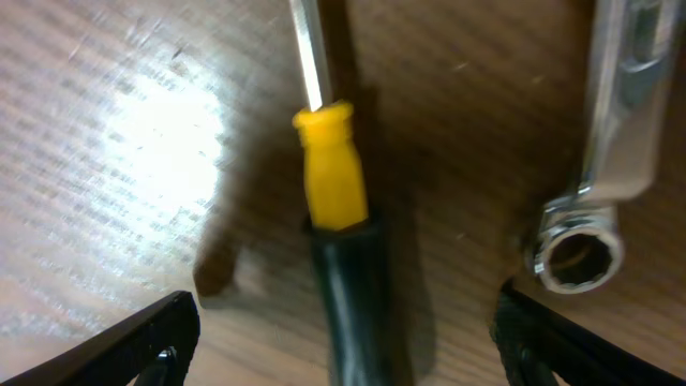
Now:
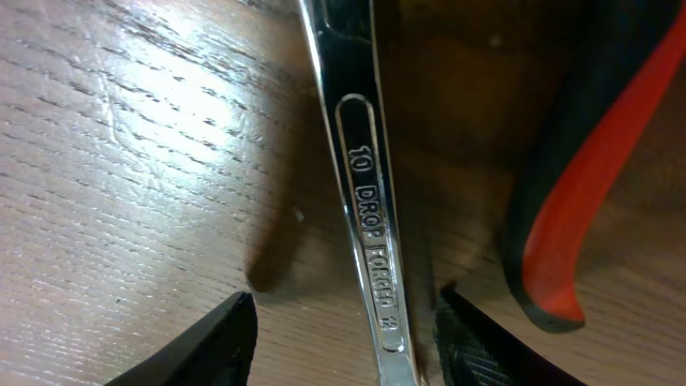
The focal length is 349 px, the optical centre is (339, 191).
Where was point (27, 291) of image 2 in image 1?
[48, 36]
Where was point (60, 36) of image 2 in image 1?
out of view
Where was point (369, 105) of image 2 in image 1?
moved
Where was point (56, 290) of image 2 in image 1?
[92, 34]
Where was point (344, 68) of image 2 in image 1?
moved
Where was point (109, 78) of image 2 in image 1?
out of view
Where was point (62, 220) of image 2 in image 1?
out of view
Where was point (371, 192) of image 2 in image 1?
moved
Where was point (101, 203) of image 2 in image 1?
out of view
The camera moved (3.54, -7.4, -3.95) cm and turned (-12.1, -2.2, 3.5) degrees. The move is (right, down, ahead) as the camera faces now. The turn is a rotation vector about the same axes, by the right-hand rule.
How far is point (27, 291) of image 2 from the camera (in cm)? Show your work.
In image 1: (48, 36)
Lens distortion: small
Corrected for the turn = (48, 36) rotated by (12.1, 2.2, -3.5) degrees = (25, -35)
Parallax in y = -35 − 291 = -326 px
Pixels from centre = -35 − 191 = -226 px
Depth = (focal length × move down − pixels from centre × move ahead) ÷ parallax = (349 × (-7.4) − (-226) × (-3.95)) ÷ (-326) = (-2582.6 − 892.7) ÷ (-326) = -3475.3 ÷ (-326) = 10.7 cm
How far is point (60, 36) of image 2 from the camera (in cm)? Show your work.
In image 1: out of view, so can't triangulate
Estimated depth ≈ 5.8 cm
